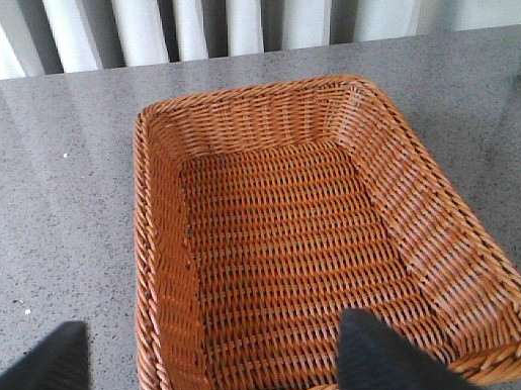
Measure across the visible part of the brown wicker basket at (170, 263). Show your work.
True size ≈ 23.8 cm
Opposite edges: (138, 271), (480, 224)
Size in pixels = √((480 - 138)² + (271 - 224)²) = 345 px
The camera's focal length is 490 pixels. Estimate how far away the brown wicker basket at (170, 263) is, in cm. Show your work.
Depth = focal length × true size / size in pixels = 490 × 23.8 / 345 = 33.8 cm
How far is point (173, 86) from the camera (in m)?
0.648
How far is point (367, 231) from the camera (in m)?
0.421
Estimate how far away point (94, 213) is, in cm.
48.1
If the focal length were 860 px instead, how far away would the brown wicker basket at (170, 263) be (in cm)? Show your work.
Depth = focal length × true size / size in pixels = 860 × 23.8 / 345 = 59.3 cm
